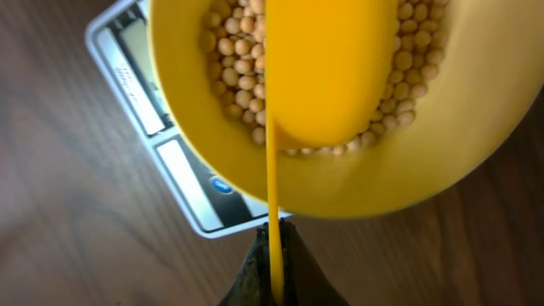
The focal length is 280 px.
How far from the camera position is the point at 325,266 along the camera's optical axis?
0.200 meters

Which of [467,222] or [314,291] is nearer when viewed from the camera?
[314,291]

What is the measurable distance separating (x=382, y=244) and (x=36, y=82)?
0.265 m

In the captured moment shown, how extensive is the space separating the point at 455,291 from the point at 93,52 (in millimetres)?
286

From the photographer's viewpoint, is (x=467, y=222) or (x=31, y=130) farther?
(x=31, y=130)

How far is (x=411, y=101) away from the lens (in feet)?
0.453

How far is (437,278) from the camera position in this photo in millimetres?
192

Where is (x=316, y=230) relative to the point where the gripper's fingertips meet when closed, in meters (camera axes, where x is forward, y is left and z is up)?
(0.099, -0.033, -0.021)

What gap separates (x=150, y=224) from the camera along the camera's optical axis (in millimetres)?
209

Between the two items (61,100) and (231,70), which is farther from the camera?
(61,100)

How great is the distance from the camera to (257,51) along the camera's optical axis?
5.61 inches

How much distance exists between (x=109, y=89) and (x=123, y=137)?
3.3 cm

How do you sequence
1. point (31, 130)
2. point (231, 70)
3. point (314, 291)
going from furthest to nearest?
1. point (31, 130)
2. point (231, 70)
3. point (314, 291)

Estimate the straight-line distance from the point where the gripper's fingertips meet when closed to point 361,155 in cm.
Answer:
7.3

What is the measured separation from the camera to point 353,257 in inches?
7.71

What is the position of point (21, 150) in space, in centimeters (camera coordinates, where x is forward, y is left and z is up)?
(20.5, 18.6, 0.1)

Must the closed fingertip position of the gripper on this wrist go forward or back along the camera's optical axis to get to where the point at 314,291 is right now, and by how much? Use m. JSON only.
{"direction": "back", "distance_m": 0.038}

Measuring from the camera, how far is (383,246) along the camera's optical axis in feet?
0.626

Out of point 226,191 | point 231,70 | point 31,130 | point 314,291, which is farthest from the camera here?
point 31,130

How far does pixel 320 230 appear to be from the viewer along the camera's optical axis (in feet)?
0.634

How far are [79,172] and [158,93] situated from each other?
0.331 feet

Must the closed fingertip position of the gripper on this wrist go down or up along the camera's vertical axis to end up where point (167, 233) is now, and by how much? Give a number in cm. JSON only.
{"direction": "down", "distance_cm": 2.7}

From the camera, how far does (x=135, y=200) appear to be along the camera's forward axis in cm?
20.5

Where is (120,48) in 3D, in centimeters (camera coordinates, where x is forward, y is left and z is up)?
(15.9, 8.6, 6.0)

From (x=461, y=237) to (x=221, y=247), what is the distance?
167mm

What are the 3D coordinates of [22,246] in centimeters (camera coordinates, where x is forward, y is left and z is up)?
(23.1, 20.9, -8.1)

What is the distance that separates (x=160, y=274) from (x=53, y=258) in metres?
0.095
